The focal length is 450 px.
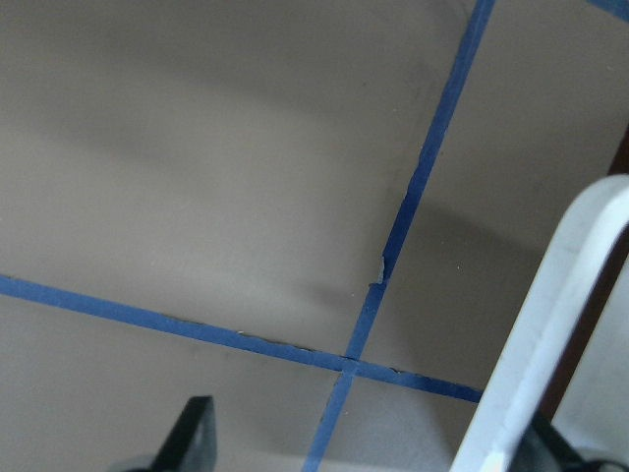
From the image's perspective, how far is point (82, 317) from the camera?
243 mm

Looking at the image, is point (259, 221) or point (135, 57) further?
point (259, 221)

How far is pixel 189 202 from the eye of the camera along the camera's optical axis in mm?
238

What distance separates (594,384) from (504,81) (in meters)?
0.16

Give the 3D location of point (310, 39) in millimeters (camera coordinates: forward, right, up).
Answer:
(229, -5, 97)

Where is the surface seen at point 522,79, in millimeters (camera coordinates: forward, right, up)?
(253, 113, 86)

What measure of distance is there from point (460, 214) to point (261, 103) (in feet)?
0.42

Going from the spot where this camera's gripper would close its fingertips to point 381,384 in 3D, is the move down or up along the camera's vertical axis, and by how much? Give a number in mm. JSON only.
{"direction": "down", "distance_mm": 35}

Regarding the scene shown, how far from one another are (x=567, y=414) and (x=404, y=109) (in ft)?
0.55

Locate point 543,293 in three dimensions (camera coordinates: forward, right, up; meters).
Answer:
(0.132, 0.065, -0.018)

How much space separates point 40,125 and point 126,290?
92mm

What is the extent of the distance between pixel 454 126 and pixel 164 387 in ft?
0.73

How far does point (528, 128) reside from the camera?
0.855 ft

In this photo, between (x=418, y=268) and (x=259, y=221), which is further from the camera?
(x=418, y=268)

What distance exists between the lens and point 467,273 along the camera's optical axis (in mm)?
277

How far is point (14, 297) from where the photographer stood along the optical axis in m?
0.23

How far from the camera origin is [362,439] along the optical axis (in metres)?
0.29

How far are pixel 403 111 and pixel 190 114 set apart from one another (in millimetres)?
112

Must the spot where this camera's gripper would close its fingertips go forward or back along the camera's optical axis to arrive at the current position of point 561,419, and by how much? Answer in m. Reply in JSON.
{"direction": "forward", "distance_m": 0.041}

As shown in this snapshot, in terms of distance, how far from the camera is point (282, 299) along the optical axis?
0.26 meters

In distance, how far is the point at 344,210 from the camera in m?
0.25

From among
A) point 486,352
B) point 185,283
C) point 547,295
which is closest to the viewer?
point 547,295

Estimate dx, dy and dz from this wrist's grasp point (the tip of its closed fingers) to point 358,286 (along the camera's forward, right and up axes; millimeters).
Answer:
(107, 11, 29)

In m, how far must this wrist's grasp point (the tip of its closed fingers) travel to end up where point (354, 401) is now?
0.13

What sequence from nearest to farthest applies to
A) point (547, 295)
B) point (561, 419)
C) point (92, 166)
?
point (547, 295) < point (561, 419) < point (92, 166)

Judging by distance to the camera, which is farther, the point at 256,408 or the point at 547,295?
the point at 256,408

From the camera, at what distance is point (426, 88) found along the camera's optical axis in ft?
0.80
